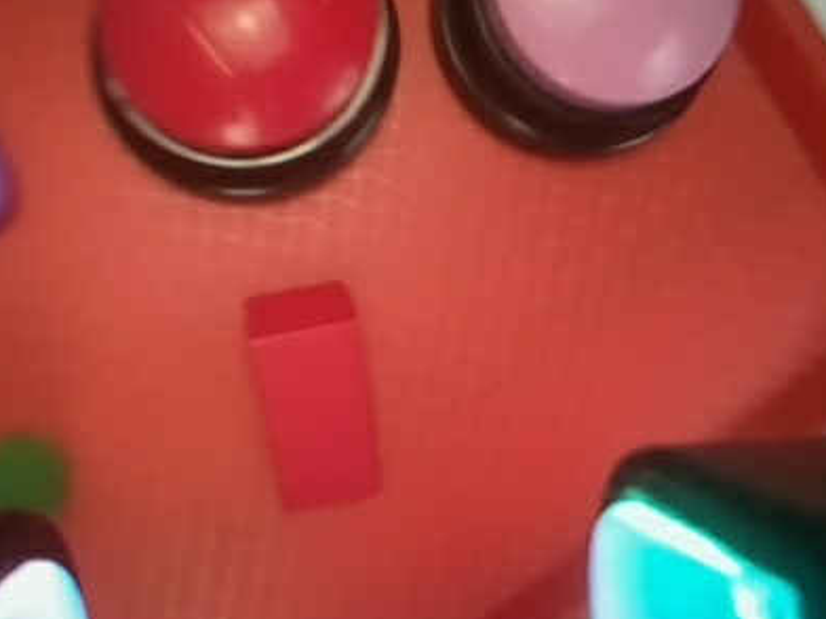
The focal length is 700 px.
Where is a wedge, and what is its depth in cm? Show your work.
Position in the image: (312, 390)
Edges: (294, 289), (337, 501)
Apparent size = √((337 - 294)² + (501 - 289)²) = 216 px
Actual size ≈ 6.5 cm
Distance = focal length · actual size / apparent size = 700 · 6.5 / 216 = 21.1 cm
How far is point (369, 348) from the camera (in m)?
0.212
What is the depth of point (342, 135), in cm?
19.2
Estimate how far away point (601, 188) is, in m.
0.215
